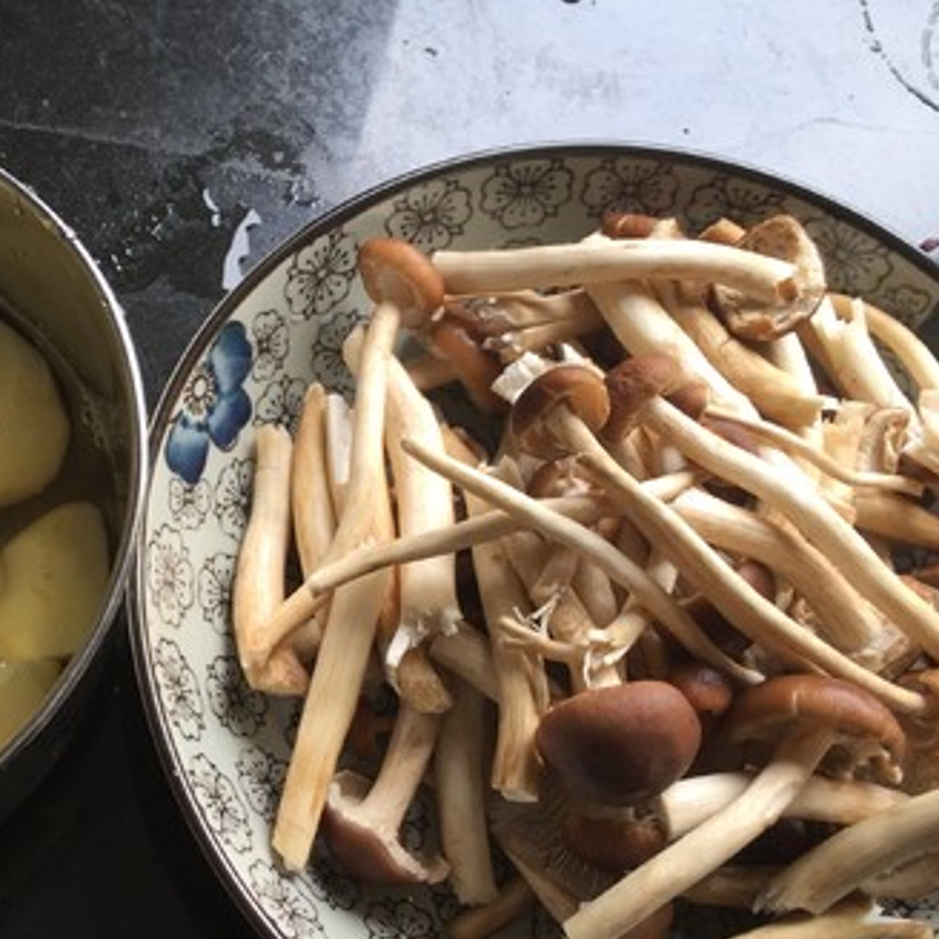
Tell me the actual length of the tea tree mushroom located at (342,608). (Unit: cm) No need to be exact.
13 cm.

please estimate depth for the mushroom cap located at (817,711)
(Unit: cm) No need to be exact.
51 cm.

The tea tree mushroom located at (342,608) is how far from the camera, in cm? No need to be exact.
54 cm.

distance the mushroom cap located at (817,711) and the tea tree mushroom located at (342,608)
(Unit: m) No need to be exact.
0.11 m.

